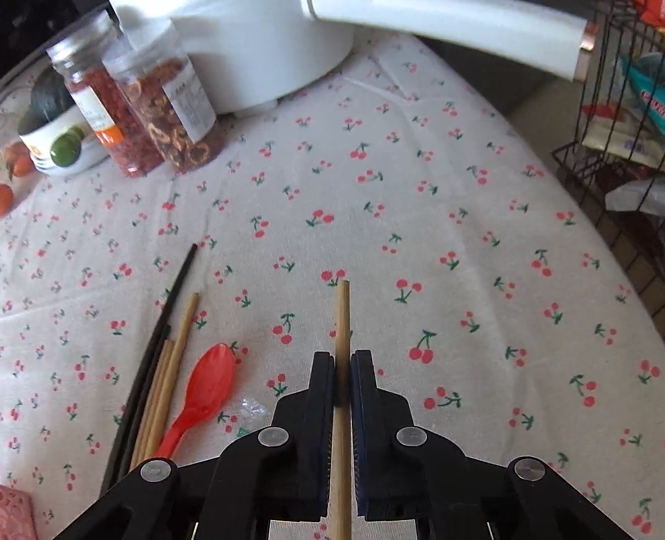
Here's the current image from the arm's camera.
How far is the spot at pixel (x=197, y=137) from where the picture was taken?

Approximately 0.272 m

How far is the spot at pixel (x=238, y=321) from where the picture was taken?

Approximately 0.212 m

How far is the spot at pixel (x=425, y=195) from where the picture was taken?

Approximately 0.236 m

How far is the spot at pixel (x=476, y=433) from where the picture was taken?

Approximately 0.155 m

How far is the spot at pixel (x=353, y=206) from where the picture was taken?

Approximately 0.242 m

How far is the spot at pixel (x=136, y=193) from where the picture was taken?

Approximately 0.294 m

